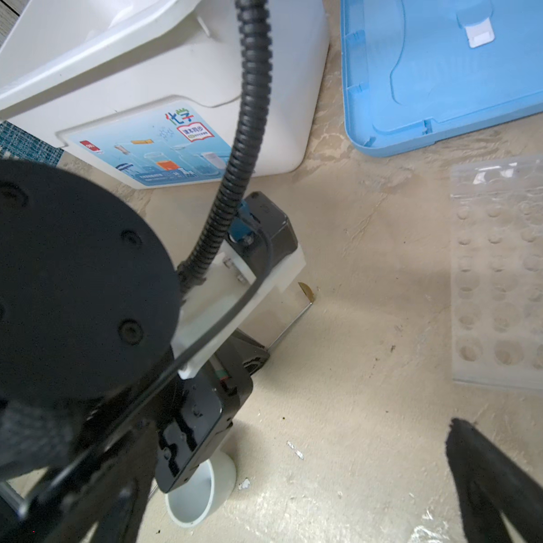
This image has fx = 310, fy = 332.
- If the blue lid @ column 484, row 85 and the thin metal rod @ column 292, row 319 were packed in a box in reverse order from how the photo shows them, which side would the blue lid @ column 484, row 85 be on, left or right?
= left
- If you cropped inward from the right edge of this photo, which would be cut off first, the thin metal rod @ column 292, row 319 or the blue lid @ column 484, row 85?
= the blue lid
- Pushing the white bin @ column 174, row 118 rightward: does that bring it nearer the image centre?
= yes
